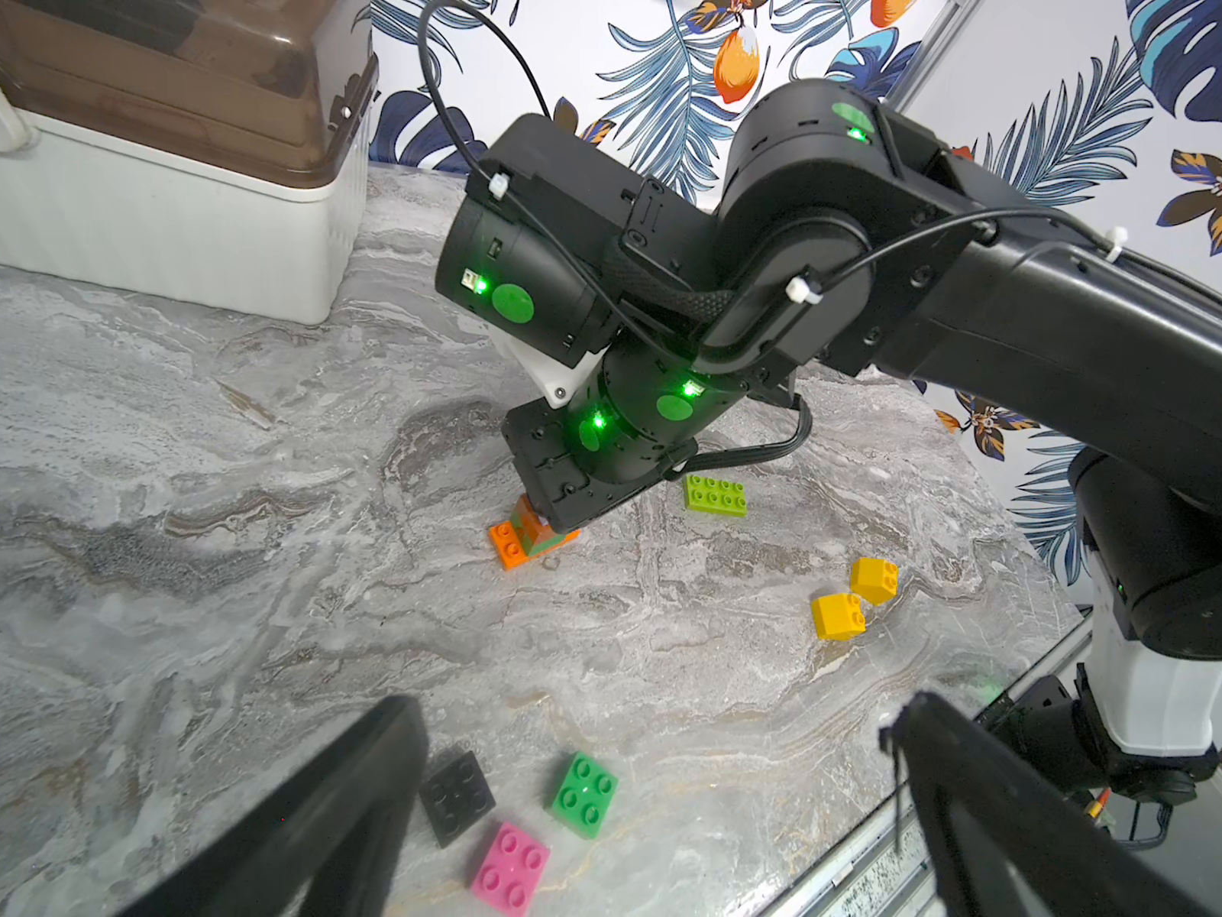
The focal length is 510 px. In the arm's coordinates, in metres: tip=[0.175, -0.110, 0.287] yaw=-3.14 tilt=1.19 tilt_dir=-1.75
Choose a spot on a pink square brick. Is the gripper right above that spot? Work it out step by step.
Pink square brick: pixel (510, 870)
Where the gripper would land: (467, 829)
Offset right in the image ≈ 0.028 m
Offset up in the image ≈ -0.017 m
Image right, in the arm's axes = (cos(yaw), sin(yaw)) = (cos(-3.14), sin(-3.14)) = (-1.000, -0.002)
Image up, in the arm's axes = (-sin(yaw), cos(yaw)) = (0.002, -1.000)
Move = offset right * image right + offset up * image up = 0.028 * (-1.000, -0.002) + (-0.017) * (0.002, -1.000) = (-0.028, 0.017) m
Goal = tip + move = (0.175, -0.110) + (-0.028, 0.017) = (0.147, -0.093) m
Length of the move = sqrt((-0.028)^2 + 0.017^2) = 0.033 m
Lined up (within 0.02 m)? 0.033 >= 0.02, so no
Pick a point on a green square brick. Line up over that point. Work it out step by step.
Green square brick: pixel (581, 800)
Where the gripper would land: (467, 829)
Offset right in the image ≈ 0.064 m
Offset up in the image ≈ 0.015 m
Image right, in the arm's axes = (cos(yaw), sin(yaw)) = (cos(-3.14), sin(-3.14)) = (-1.000, -0.002)
Image up, in the arm's axes = (-sin(yaw), cos(yaw)) = (0.002, -1.000)
Move = offset right * image right + offset up * image up = 0.064 * (-1.000, -0.002) + 0.015 * (0.002, -1.000) = (-0.064, -0.015) m
Goal = tip + move = (0.175, -0.110) + (-0.064, -0.015) = (0.111, -0.125) m
Length of the move = sqrt((-0.064)^2 + (-0.015)^2) = 0.066 m
Already lined up (within 0.02 m)? 0.066 >= 0.02, so no
